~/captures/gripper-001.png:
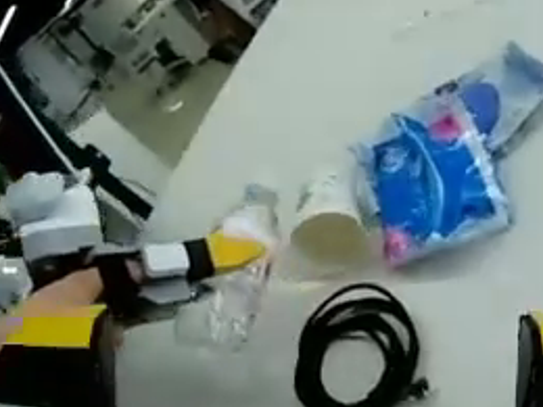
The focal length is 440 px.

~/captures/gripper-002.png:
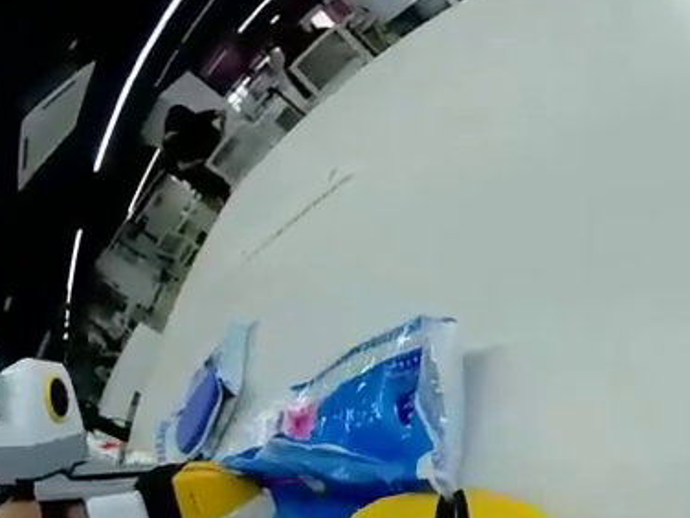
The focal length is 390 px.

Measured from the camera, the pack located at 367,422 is 0.133 metres away.
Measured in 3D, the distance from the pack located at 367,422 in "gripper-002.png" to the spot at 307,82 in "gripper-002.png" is 2.645 metres.
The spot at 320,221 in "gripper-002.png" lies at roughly 0.388 metres from the camera.
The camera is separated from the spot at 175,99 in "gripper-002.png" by 5.135 metres.
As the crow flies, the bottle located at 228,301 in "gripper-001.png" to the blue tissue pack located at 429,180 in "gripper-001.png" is 0.184 metres.
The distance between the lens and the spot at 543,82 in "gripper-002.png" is 0.239 metres.
